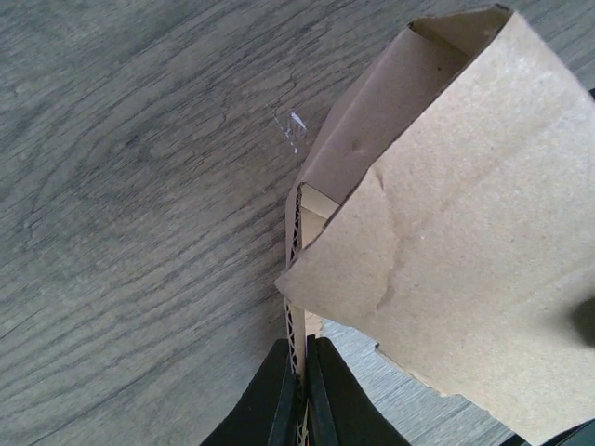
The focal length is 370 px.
Q: Which one is farther, camera-wise: pixel (x=551, y=17) or pixel (x=34, y=117)? Return JSON.
A: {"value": "pixel (x=551, y=17)"}
Q: I'm trying to figure out if pixel (x=581, y=131) or pixel (x=209, y=229) is closer to the camera. Which? Return JSON.
A: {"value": "pixel (x=581, y=131)"}
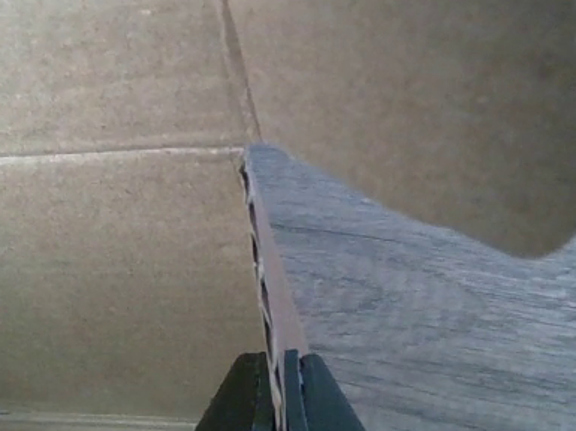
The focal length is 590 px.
Q: Which one is farther, camera-wise: pixel (x=240, y=394) or pixel (x=373, y=325)? Return JSON.
A: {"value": "pixel (x=373, y=325)"}
Q: I'm trying to figure out if pixel (x=513, y=424) or pixel (x=222, y=422) is closer to the camera. Which? Return JSON.
A: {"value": "pixel (x=222, y=422)"}
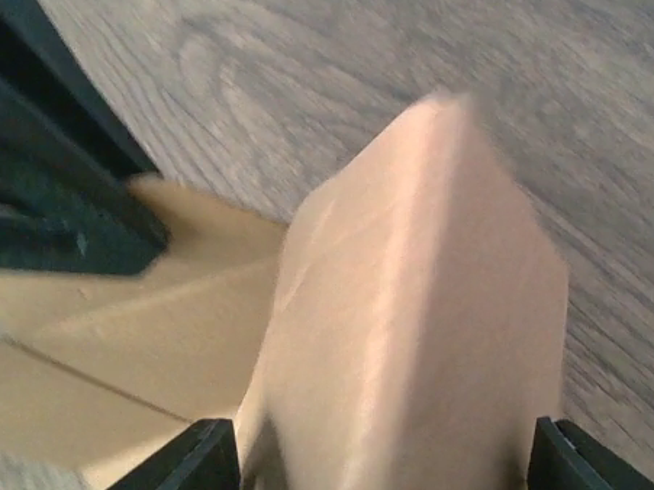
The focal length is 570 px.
Q: Which one is farther, camera-wise: pixel (x=474, y=112) or pixel (x=197, y=167)? Return JSON.
A: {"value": "pixel (x=197, y=167)"}
Q: I'm trying to figure out if pixel (x=625, y=368) or pixel (x=617, y=12) is closer to the camera. Which? Return JSON.
A: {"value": "pixel (x=625, y=368)"}
